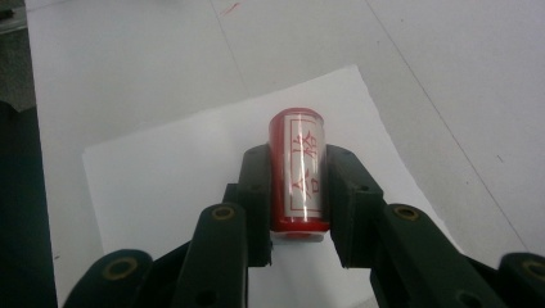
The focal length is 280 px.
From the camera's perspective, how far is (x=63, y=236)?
0.124 meters

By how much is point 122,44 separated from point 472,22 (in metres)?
0.210

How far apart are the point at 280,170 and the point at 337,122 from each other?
0.064 meters

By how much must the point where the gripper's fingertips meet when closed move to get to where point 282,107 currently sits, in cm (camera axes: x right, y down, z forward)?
(-0.3, -3.1, 3.5)

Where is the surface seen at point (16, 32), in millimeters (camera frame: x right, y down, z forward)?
(-854, -404, 929)

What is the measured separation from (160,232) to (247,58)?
10.3 cm

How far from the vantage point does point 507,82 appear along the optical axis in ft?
0.510

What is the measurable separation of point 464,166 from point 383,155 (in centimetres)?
4.1

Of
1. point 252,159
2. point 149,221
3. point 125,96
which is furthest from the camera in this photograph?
point 125,96

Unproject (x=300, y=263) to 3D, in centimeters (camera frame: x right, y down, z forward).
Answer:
(1.2, 4.8, 12.1)

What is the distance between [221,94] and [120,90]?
5.5 centimetres

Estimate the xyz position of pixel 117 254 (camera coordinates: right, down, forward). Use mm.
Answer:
(-34, 22, 61)

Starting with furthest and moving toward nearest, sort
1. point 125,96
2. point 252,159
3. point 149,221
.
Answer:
point 125,96
point 149,221
point 252,159

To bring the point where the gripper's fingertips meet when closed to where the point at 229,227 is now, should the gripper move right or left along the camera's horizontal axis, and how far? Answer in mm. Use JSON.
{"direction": "left", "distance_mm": 19}

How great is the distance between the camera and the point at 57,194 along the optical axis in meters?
0.130

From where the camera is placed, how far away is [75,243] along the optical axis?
123 mm

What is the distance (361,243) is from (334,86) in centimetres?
9.8

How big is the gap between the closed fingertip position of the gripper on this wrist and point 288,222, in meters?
0.031

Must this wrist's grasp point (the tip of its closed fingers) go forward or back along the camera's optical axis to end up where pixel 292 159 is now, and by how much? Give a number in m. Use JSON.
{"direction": "back", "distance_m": 0.019}

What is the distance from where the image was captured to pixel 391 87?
15.3cm

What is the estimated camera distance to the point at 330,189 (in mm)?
89

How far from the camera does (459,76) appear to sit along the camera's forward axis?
0.513ft

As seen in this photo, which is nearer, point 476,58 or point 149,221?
point 149,221

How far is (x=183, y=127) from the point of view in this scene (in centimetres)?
14.3

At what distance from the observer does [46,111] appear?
14.5 cm

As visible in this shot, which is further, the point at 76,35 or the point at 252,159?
the point at 76,35
